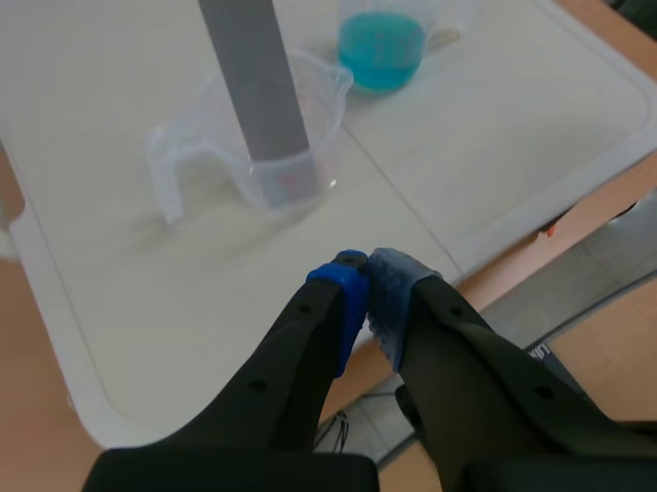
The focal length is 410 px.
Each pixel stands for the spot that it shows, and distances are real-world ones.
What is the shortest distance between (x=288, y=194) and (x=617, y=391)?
445 mm

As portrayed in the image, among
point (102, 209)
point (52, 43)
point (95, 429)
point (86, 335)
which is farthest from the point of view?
point (52, 43)

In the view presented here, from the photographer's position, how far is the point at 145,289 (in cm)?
28.2

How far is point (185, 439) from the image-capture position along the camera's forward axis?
5.9 cm

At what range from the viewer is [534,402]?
0.064 meters

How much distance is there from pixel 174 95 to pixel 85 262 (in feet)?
0.540

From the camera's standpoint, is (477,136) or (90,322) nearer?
(90,322)

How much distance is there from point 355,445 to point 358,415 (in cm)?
7.4

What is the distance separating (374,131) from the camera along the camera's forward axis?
341 mm

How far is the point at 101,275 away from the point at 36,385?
0.307 m

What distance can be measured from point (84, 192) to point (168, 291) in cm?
11.2

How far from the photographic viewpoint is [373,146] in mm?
335

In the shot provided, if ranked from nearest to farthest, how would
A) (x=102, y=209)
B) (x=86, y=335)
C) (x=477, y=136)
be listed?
(x=86, y=335)
(x=102, y=209)
(x=477, y=136)

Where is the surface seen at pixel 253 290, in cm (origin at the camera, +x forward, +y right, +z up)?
(28.5, -5.5, -2.6)

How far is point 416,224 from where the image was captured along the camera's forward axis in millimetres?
307

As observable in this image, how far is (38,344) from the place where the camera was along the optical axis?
19.58 inches

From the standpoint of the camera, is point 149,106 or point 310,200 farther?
point 149,106

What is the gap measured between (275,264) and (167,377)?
10.3 centimetres

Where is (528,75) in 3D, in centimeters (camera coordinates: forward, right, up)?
(36.7, 18.1, 16.5)

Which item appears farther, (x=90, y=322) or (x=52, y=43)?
(x=52, y=43)

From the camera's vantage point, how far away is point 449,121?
1.135 feet

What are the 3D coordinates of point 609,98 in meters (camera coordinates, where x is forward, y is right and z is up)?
(0.356, 0.248, 0.139)

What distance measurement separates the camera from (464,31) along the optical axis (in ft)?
1.276
